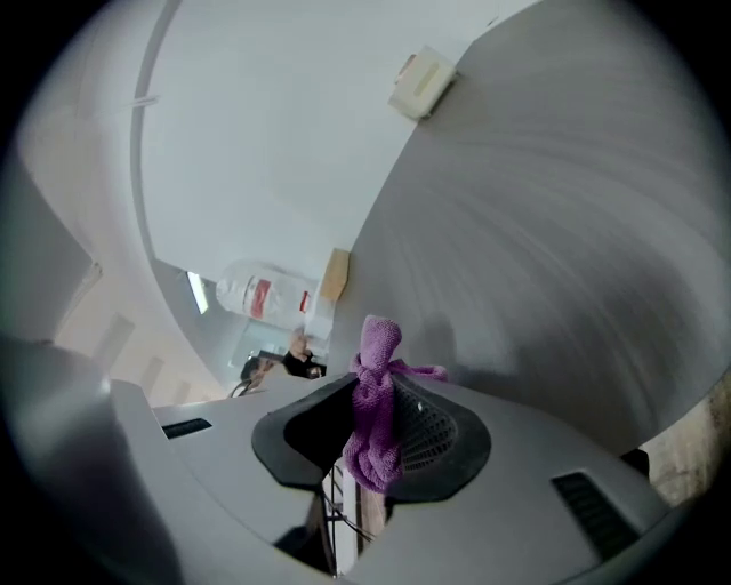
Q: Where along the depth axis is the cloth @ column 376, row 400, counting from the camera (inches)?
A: 3.5 in
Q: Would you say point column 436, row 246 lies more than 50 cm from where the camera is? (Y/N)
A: N
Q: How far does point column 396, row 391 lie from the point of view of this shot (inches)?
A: 3.6 in
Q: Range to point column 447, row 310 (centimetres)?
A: 15.6 cm
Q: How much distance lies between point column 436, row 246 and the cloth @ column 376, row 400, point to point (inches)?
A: 7.1 in
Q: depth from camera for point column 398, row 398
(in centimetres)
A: 9.1 cm
